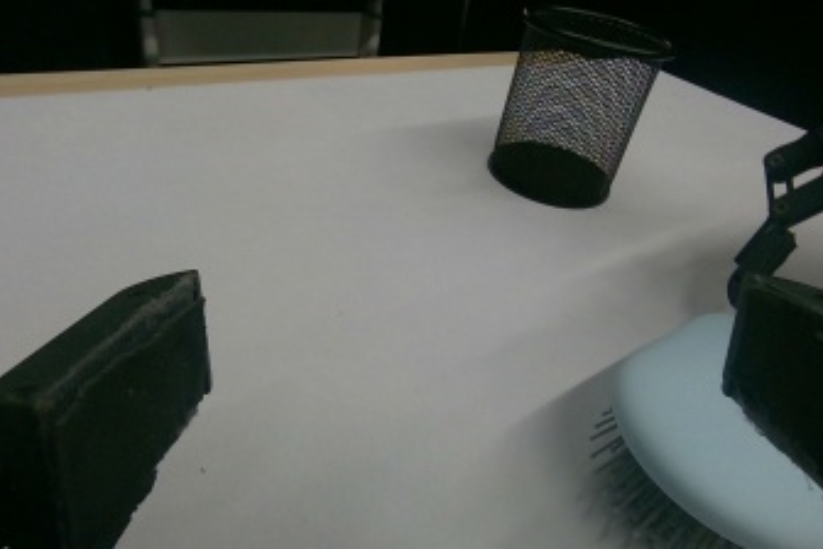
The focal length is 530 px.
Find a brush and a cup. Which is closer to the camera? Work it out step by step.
Brush: at (701, 488), depth ≈ 14.3 cm
Cup: at (589, 60), depth ≈ 28.1 cm
Depths: 14.3 < 28.1
Closer to the camera: brush
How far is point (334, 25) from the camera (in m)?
1.788
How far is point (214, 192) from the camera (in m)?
0.279
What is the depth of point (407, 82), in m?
0.467
